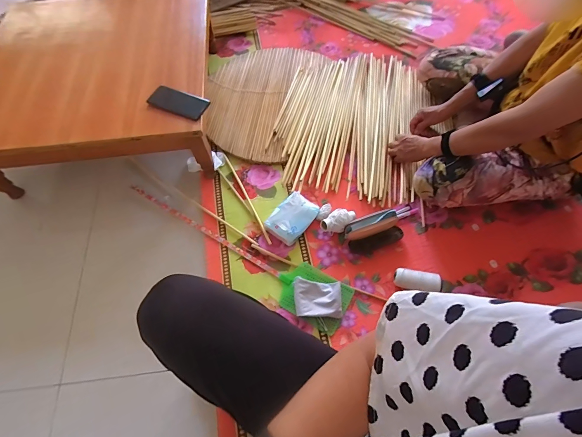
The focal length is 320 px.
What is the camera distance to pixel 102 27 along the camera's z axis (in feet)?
3.320

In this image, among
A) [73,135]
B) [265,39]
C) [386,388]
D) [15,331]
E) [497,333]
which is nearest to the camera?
[497,333]

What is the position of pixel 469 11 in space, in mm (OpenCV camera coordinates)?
(774, -898, 1366)

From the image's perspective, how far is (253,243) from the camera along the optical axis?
2.914 feet

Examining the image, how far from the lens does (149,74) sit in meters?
0.899

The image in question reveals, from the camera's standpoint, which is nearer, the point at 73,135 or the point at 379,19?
the point at 73,135

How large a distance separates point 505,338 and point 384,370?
0.125 m

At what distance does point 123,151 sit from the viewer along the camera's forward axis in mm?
819

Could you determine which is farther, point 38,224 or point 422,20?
point 422,20

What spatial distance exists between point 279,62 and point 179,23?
380 millimetres

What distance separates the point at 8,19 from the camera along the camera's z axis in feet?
3.541

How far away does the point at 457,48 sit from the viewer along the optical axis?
1056 millimetres

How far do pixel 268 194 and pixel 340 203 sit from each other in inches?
8.60

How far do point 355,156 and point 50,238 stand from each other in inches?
40.08

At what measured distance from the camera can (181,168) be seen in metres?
1.006

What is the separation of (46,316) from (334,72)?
126.3 centimetres

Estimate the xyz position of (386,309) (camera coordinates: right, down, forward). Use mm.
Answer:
(90, 85, 296)

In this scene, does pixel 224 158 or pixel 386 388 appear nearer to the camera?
pixel 386 388

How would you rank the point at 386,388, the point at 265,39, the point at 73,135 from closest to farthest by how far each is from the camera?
the point at 386,388, the point at 73,135, the point at 265,39

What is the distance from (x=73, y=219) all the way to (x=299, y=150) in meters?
0.792

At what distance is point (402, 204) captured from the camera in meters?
0.922

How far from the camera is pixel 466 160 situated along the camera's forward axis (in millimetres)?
825

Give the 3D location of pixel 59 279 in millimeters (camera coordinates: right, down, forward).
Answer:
(-747, 195, 1018)
